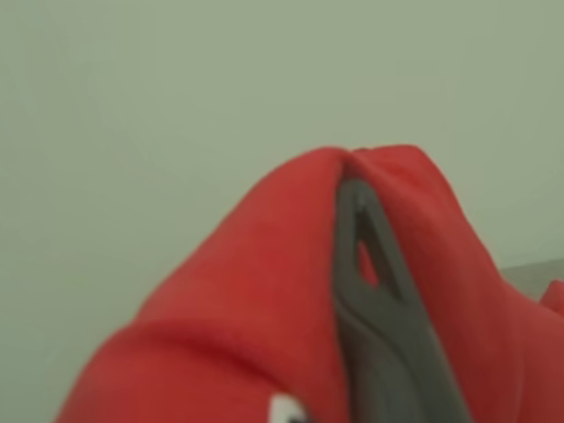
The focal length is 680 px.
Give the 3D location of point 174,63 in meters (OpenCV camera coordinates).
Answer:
(-0.090, -0.128, 0.582)

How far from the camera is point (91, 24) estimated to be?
0.568m

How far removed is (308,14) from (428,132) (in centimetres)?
15.4

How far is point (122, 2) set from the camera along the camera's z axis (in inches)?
22.21

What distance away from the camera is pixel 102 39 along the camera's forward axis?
1.877 feet

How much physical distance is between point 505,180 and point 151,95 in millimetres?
340

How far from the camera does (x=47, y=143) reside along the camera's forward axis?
23.49 inches

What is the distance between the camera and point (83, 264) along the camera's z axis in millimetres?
633

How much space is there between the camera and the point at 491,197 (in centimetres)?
63.4

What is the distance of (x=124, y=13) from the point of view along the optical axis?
56.7 centimetres

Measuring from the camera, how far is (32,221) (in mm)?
617

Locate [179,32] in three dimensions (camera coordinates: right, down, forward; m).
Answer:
(-0.086, -0.153, 0.574)

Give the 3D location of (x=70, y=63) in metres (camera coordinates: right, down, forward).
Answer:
(-0.176, -0.125, 0.577)

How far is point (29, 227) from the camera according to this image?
619mm

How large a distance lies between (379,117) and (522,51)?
0.146 meters
